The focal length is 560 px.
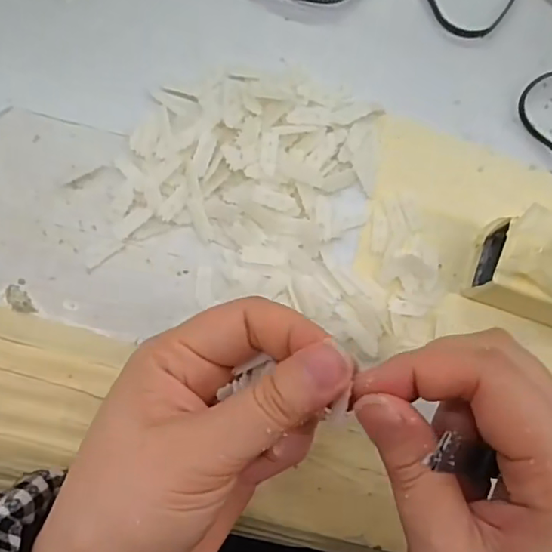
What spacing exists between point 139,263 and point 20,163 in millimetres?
65

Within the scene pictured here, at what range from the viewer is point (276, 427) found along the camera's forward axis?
0.546 feet

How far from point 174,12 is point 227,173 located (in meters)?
0.076

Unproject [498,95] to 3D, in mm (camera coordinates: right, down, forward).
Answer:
(107, -82, 283)

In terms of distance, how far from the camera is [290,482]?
0.239 meters

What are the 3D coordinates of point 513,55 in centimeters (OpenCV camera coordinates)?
(11.5, -10.2, 28.8)

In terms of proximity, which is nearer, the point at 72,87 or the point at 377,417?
the point at 377,417

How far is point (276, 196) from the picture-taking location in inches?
9.97

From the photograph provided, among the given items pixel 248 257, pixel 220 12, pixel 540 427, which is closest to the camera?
pixel 540 427

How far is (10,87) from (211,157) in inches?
3.60

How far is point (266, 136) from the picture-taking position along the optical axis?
0.845 feet

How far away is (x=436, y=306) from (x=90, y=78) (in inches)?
7.23

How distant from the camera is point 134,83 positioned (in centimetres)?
27.0

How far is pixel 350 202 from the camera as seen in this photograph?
0.265 metres

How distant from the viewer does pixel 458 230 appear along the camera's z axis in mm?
267

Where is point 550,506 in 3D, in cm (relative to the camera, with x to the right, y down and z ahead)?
(7.6, 6.3, 14.0)

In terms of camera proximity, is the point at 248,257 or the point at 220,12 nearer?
the point at 248,257

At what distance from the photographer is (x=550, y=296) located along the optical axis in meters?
0.229

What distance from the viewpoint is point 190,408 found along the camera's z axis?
18.3 centimetres

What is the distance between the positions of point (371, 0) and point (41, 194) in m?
0.174

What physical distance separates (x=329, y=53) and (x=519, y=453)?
0.676ft

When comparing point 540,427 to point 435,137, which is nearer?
point 540,427

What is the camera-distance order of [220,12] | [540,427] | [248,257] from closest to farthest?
[540,427] < [248,257] < [220,12]
